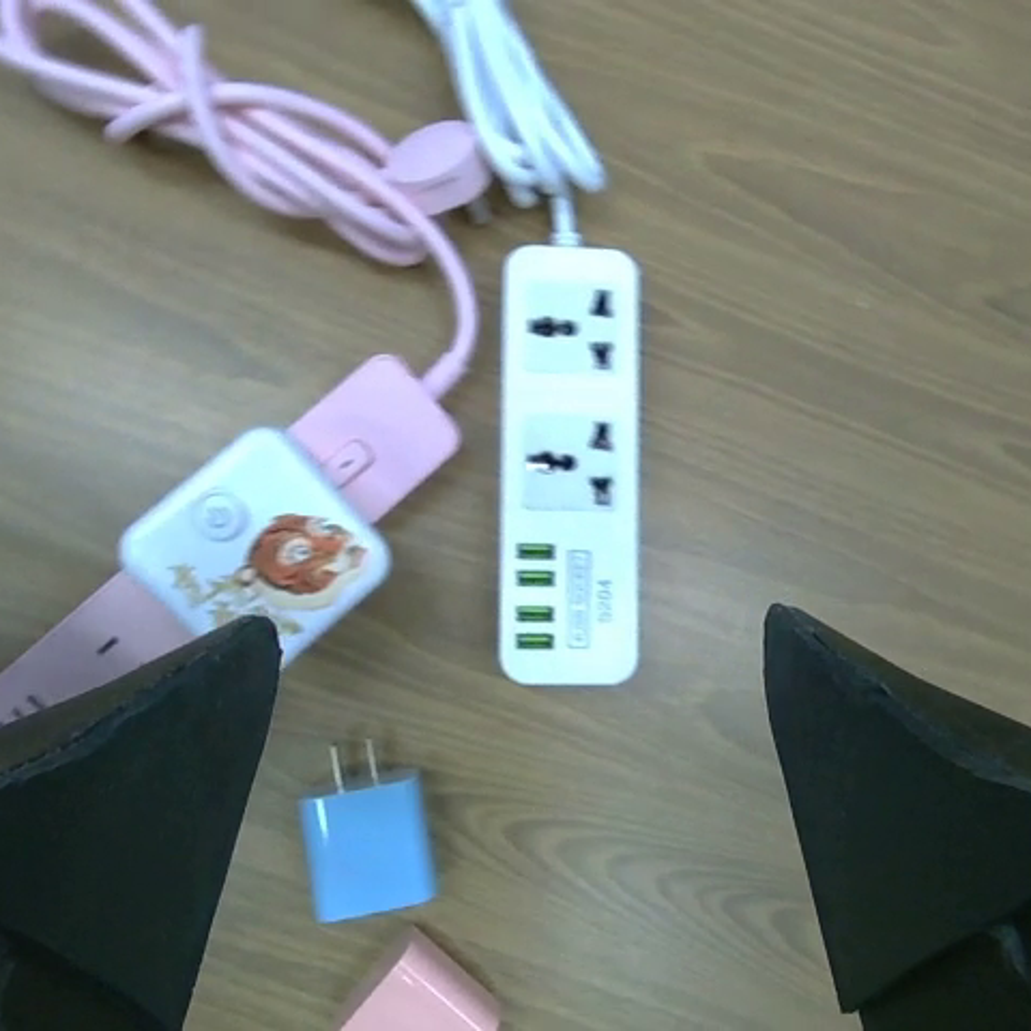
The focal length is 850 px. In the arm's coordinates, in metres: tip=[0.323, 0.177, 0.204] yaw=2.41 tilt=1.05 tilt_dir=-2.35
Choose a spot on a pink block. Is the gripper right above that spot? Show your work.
Pink block: pixel (417, 989)
Spot straight below the gripper: (501, 653)
Error right in the picture ≈ -0.029 m
Error up in the picture ≈ -0.110 m
Picture right, in the arm's axes = (cos(yaw), sin(yaw)) = (cos(2.41), sin(2.41)) = (-0.744, 0.668)
Picture up, in the arm's axes = (-sin(yaw), cos(yaw)) = (-0.668, -0.744)
Move = error right × picture right + error up × picture up = -0.029 × (-0.744, 0.668) + (-0.110) × (-0.668, -0.744) = (0.095, 0.062) m
Target = tip + move = (0.323, 0.177) + (0.095, 0.062) = (0.418, 0.239) m
Length of the move = √(0.095² + 0.062²) = 0.113 m
Lined up (within 0.02 m)? 0.113 ≥ 0.02, so no
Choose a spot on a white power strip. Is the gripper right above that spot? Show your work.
White power strip: pixel (570, 310)
Spot straight below the gripper: (501, 653)
Error right in the picture ≈ 0.024 m
Error up in the picture ≈ 0.121 m
Picture right, in the arm's axes = (cos(yaw), sin(yaw)) = (cos(2.41), sin(2.41)) = (-0.744, 0.668)
Picture up, in the arm's axes = (-sin(yaw), cos(yaw)) = (-0.668, -0.744)
Move = error right × picture right + error up × picture up = 0.024 × (-0.744, 0.668) + 0.121 × (-0.668, -0.744) = (-0.099, -0.074) m
Target = tip + move = (0.323, 0.177) + (-0.099, -0.074) = (0.224, 0.103) m
Length of the move = √((-0.099)² + (-0.074)²) = 0.124 m
Lined up (within 0.02 m)? 0.124 ≥ 0.02, so no
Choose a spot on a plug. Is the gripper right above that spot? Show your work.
Plug: pixel (368, 853)
Spot straight below the gripper: (501, 653)
Error right in the picture ≈ -0.045 m
Error up in the picture ≈ -0.066 m
Picture right, in the arm's axes = (cos(yaw), sin(yaw)) = (cos(2.41), sin(2.41)) = (-0.744, 0.668)
Picture up, in the arm's axes = (-sin(yaw), cos(yaw)) = (-0.668, -0.744)
Move = error right × picture right + error up × picture up = -0.045 × (-0.744, 0.668) + (-0.066) × (-0.668, -0.744) = (0.078, 0.019) m
Target = tip + move = (0.323, 0.177) + (0.078, 0.019) = (0.401, 0.196) m
Length of the move = √(0.078² + 0.019²) = 0.080 m
Lined up (within 0.02 m)? 0.080 ≥ 0.02, so no
